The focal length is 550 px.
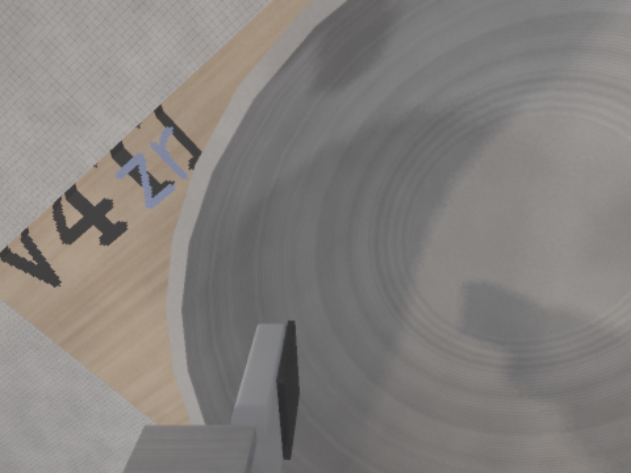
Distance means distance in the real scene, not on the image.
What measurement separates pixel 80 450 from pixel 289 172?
1.30m

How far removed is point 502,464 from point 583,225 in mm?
78

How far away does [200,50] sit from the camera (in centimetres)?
82.3

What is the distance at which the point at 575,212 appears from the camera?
15.2cm

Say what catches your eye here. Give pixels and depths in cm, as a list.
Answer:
- bowl [493,237]: 15.8 cm

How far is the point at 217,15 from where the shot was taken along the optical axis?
799mm

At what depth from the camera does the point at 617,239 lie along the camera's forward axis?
0.15m

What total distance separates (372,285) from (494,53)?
0.07 m

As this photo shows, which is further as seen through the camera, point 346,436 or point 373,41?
point 346,436

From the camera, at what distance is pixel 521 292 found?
0.543 feet

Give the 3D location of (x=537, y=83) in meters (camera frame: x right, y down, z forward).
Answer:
(0.056, -0.039, 0.136)

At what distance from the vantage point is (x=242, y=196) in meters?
0.11

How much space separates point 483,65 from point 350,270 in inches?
2.60

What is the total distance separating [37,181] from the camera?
945mm

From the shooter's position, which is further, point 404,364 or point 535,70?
point 404,364

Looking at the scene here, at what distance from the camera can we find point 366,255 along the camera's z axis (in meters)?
0.16

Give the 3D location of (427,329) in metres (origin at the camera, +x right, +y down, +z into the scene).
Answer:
(0.036, 0.030, 0.172)
